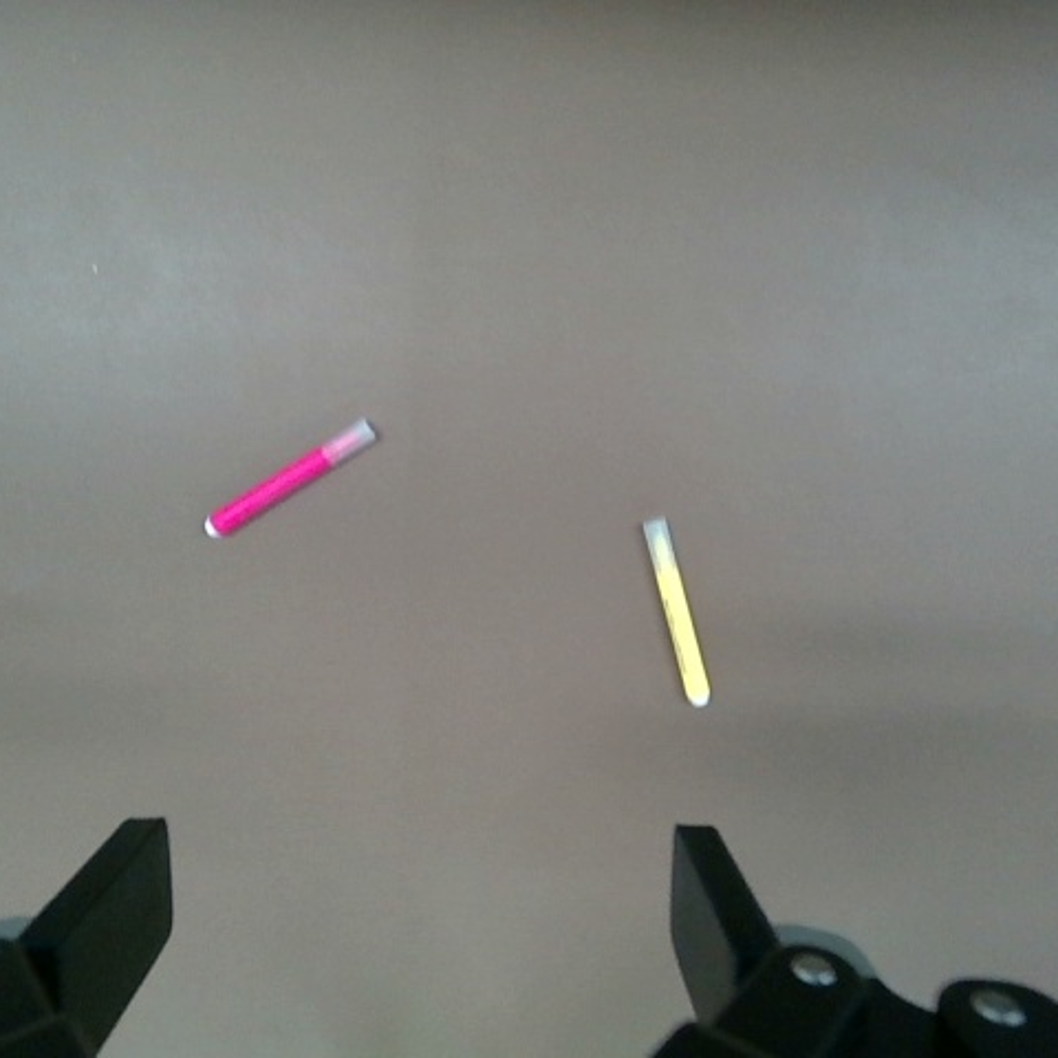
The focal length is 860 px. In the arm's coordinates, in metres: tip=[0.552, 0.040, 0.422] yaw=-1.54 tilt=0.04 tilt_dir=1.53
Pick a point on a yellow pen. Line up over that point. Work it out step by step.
Yellow pen: at (660, 534)
Spot straight below the gripper: (488, 547)
Gap right in the image ≈ 0.118 m
Gap up in the image ≈ 0.007 m
Image right, in the arm's axes = (cos(yaw), sin(yaw)) = (cos(-1.54), sin(-1.54)) = (0.031, -1.000)
Image up, in the arm's axes = (-sin(yaw), cos(yaw)) = (1.000, 0.031)
Move = gap right × image right + gap up × image up = 0.118 × (0.031, -1.000) + 0.007 × (1.000, 0.031) = (0.011, -0.118) m
New position = tip + move = (0.552, 0.040) + (0.011, -0.118) = (0.563, -0.078) m
Length of the move = √(0.011² + (-0.118)²) = 0.119 m
Lined up already (within 0.02 m)? 0.119 ≥ 0.02, so no
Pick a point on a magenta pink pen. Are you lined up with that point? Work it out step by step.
Magenta pink pen: at (360, 435)
Spot straight below the gripper: (488, 547)
Gap right in the image ≈ -0.087 m
Gap up in the image ≈ 0.079 m
Image right, in the arm's axes = (cos(yaw), sin(yaw)) = (cos(-1.54), sin(-1.54)) = (0.031, -1.000)
Image up, in the arm's axes = (-sin(yaw), cos(yaw)) = (1.000, 0.031)
Move = gap right × image right + gap up × image up = -0.087 × (0.031, -1.000) + 0.079 × (1.000, 0.031) = (0.076, 0.089) m
New position = tip + move = (0.552, 0.040) + (0.076, 0.089) = (0.628, 0.129) m
Length of the move = √(0.076² + 0.089²) = 0.117 m
Lined up (within 0.02 m)? 0.117 ≥ 0.02, so no
